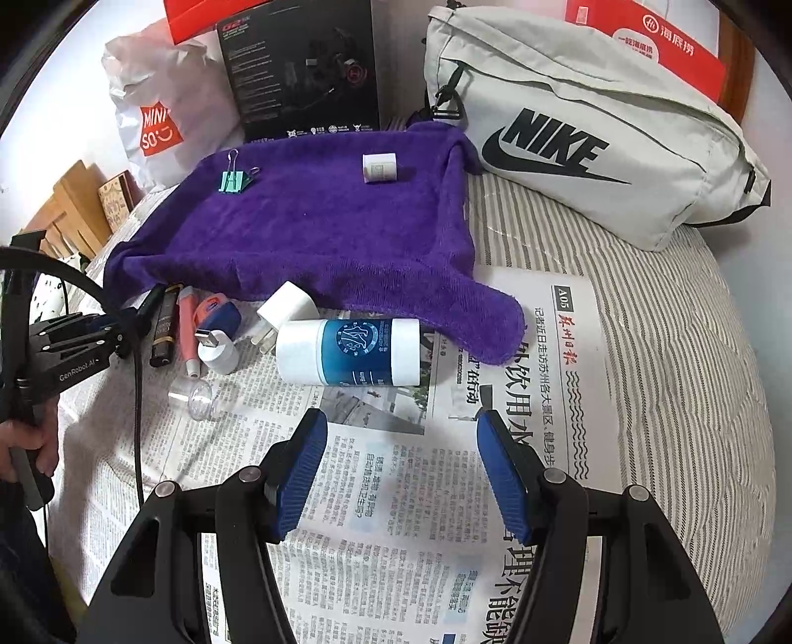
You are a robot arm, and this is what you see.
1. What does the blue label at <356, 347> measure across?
~3.4 centimetres
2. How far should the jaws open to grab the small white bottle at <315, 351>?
~3.4 centimetres
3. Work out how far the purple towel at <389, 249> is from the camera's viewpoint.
~22.1 centimetres
